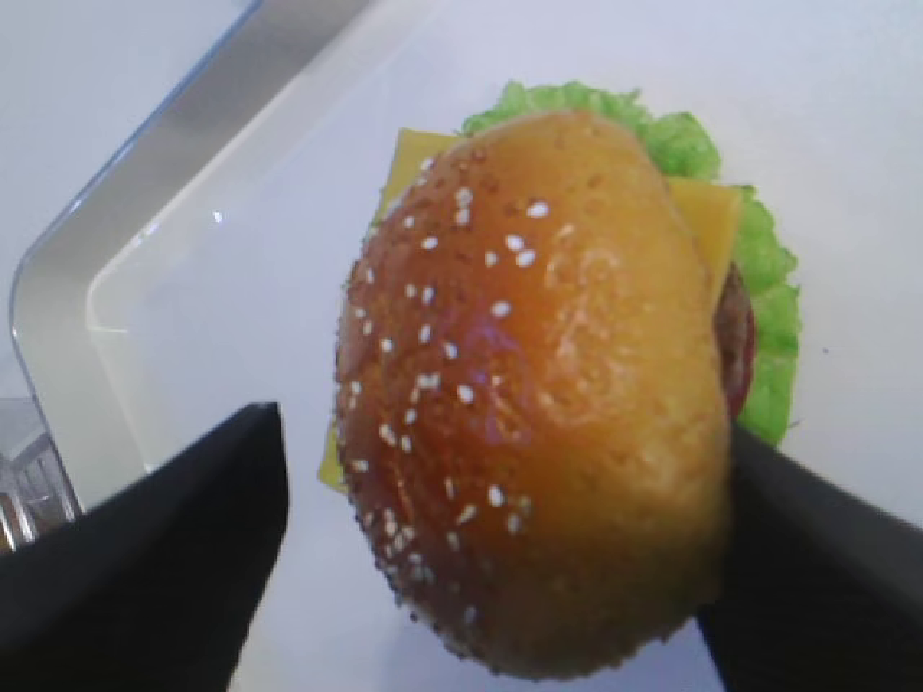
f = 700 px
Question: Work out where to send the fingers, relative to themselves, to reach the hamburger at (541, 381).
Answer: Right 8 millimetres, then up 32 millimetres, then back 28 millimetres.

